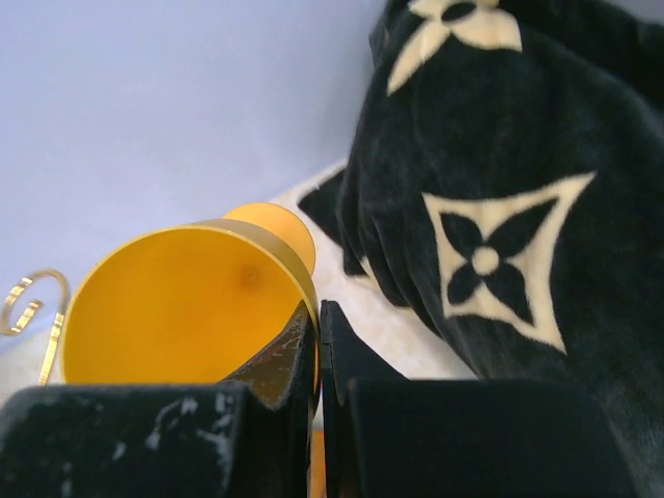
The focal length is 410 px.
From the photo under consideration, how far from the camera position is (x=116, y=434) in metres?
0.031

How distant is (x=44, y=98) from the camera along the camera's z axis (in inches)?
17.49

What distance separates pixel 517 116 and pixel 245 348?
23.8cm

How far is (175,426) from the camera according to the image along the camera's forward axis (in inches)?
1.25

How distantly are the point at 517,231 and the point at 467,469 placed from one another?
0.266 meters

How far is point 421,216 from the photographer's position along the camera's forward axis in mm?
344

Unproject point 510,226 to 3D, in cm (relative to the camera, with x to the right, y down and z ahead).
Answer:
(12.1, -1.7, 27.3)

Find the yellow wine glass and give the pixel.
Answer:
(177,301)

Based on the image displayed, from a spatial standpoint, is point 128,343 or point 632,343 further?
point 632,343

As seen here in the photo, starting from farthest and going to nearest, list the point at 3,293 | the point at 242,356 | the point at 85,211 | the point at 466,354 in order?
1. the point at 3,293
2. the point at 85,211
3. the point at 466,354
4. the point at 242,356

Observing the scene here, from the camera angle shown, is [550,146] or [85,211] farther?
[85,211]

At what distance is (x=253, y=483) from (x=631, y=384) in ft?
0.826

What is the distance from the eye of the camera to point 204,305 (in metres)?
0.175

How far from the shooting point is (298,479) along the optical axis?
0.066 meters

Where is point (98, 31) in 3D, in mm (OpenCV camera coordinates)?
(-241, -228, 414)

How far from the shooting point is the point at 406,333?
0.511 m

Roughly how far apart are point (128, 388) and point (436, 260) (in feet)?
1.067

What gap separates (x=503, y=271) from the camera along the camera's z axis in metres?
0.280
